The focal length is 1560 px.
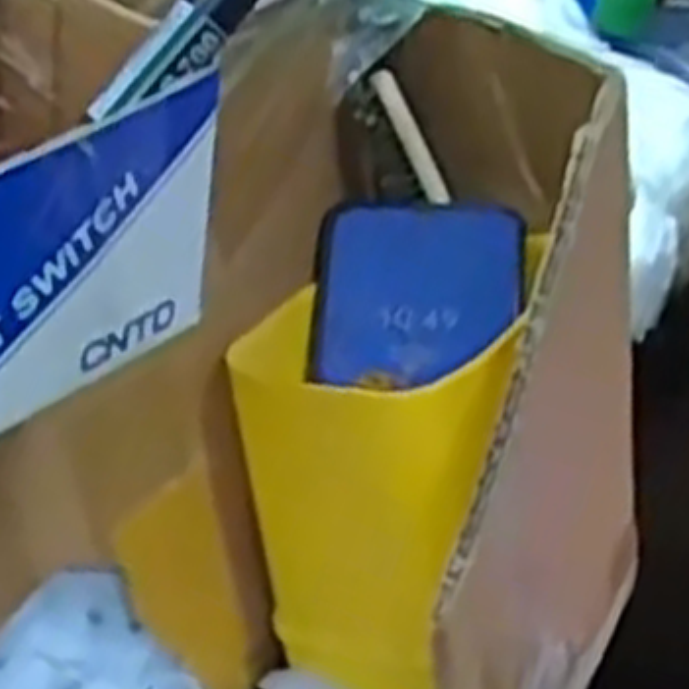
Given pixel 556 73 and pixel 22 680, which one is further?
pixel 556 73

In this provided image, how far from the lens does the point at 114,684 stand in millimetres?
534

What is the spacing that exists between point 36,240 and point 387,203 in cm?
28.5

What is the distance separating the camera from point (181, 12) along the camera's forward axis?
35.8 centimetres

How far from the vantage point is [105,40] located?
39.5cm

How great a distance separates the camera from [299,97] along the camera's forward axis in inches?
23.11

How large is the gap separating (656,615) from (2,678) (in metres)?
0.922

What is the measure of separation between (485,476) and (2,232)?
21.1 centimetres

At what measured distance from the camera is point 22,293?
0.340 m

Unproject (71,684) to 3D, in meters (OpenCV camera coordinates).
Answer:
(-0.093, 0.116, 0.528)

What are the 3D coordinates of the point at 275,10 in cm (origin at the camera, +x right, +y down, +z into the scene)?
(-2.5, -11.8, 55.8)

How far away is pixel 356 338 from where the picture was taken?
23.30 inches

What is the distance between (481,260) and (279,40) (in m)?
0.110

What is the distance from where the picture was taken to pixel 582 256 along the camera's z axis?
1.707 ft

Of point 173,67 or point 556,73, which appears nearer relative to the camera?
point 173,67

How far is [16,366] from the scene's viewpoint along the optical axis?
34.9 centimetres

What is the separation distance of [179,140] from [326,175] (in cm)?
24.7

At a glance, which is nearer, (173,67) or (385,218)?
(173,67)

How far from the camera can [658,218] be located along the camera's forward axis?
0.831 m

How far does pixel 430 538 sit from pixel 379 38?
20.6 centimetres

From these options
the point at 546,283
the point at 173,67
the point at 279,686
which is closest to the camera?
the point at 173,67

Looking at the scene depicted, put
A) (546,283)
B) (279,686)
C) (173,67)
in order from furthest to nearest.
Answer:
(279,686) → (546,283) → (173,67)

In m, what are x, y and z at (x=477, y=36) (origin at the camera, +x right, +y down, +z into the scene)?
(0.051, -0.119, 0.616)
